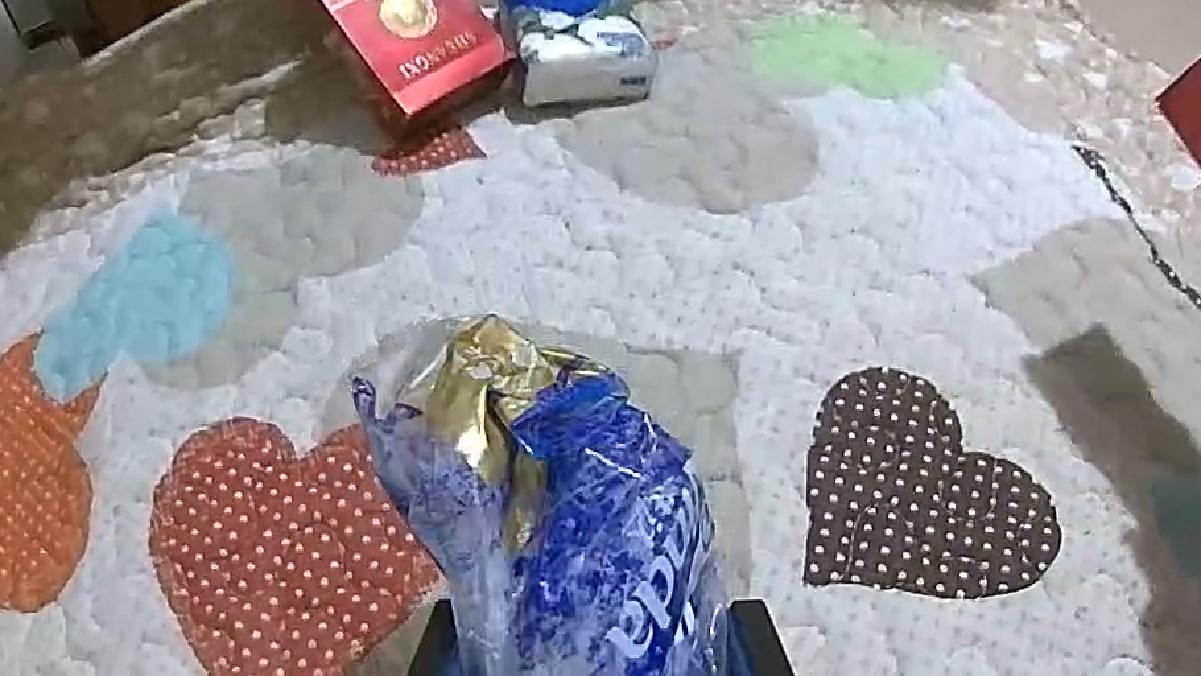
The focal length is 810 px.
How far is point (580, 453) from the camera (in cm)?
10.8
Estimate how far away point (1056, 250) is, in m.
0.252
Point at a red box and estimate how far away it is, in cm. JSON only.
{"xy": [420, 32], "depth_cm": 28.1}
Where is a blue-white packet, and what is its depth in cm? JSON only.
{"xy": [558, 510], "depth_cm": 10.3}
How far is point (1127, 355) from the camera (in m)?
0.226
